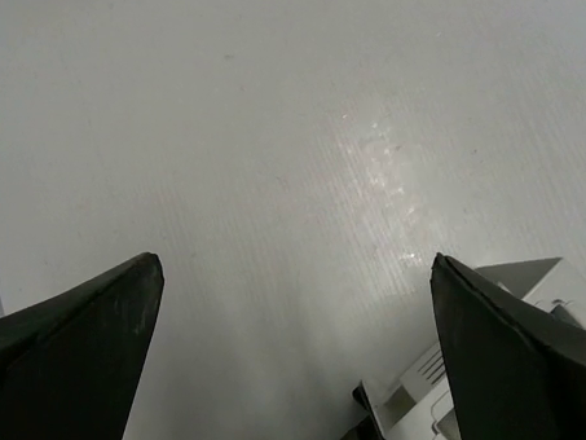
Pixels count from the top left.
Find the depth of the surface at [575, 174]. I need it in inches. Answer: 13.5
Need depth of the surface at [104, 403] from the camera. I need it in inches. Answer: 4.4
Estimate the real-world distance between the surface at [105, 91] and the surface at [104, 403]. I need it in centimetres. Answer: 30.4
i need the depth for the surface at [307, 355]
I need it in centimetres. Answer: 33.5
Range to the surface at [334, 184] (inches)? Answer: 13.8
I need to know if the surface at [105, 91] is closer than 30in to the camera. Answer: Yes
